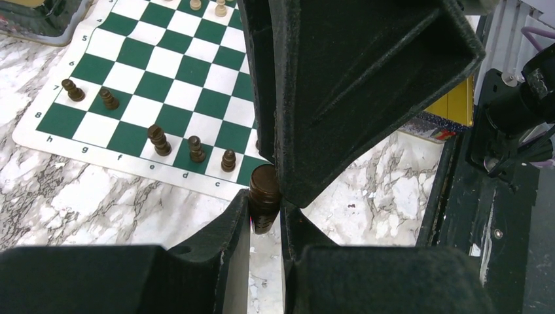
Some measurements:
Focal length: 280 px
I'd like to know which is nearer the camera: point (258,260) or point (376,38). point (376,38)
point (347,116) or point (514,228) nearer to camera point (347,116)
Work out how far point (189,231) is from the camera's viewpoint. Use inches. around 11.9 inches
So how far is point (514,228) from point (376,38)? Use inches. around 17.0 inches
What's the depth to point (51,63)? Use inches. around 13.2 inches
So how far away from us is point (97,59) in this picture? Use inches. around 13.6 inches
